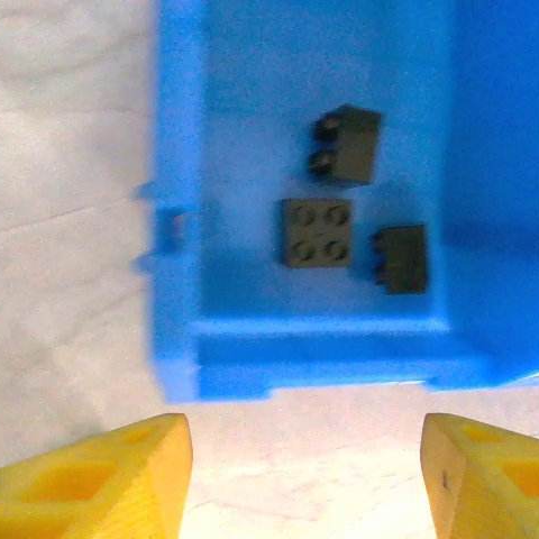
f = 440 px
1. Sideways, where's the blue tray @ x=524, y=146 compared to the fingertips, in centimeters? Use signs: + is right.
8.8
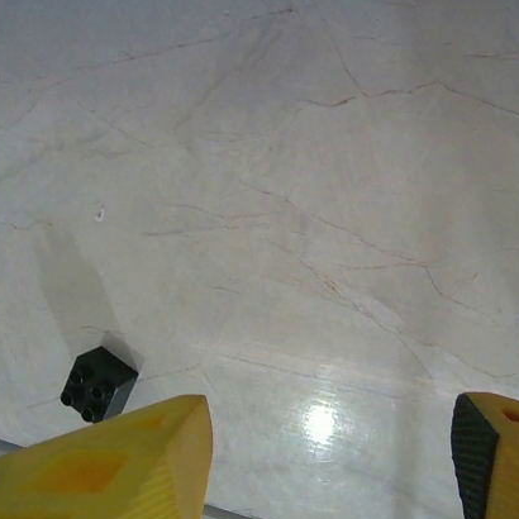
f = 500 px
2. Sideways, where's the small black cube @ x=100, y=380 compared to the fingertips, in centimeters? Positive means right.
-13.1
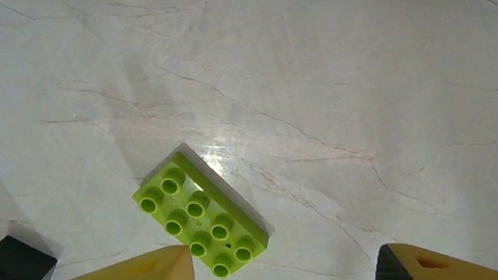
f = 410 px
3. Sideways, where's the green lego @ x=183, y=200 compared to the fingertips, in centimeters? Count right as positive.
-4.7
